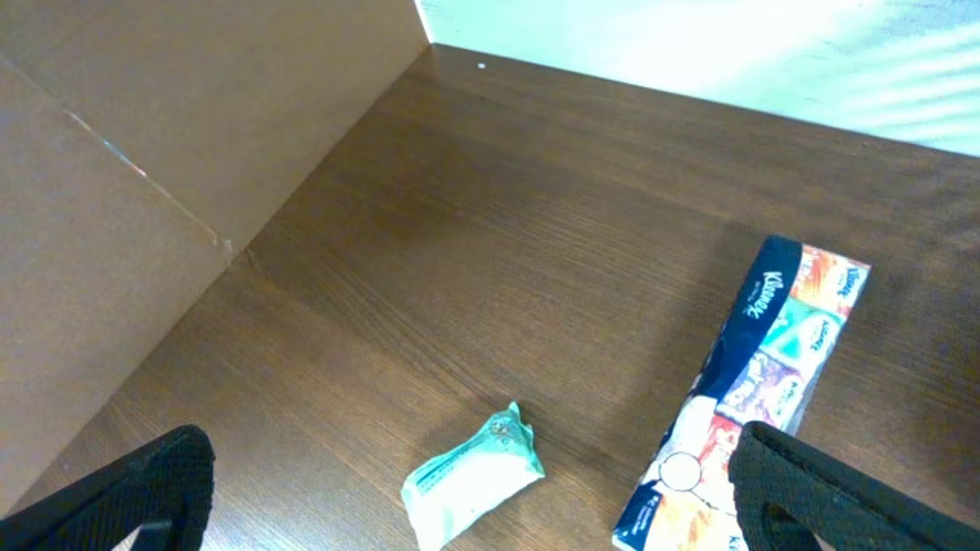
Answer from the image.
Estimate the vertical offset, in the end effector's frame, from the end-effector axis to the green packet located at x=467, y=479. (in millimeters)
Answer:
228 mm down.
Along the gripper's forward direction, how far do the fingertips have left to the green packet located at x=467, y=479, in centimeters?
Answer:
19.6 cm.
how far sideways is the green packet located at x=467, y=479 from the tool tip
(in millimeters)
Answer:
17 mm to the left.
